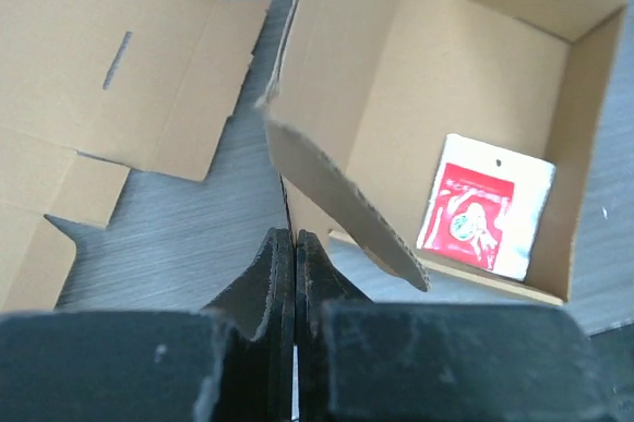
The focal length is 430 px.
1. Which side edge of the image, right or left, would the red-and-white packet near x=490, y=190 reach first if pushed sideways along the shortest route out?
Right
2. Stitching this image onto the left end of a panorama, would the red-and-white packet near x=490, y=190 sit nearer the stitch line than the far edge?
Yes
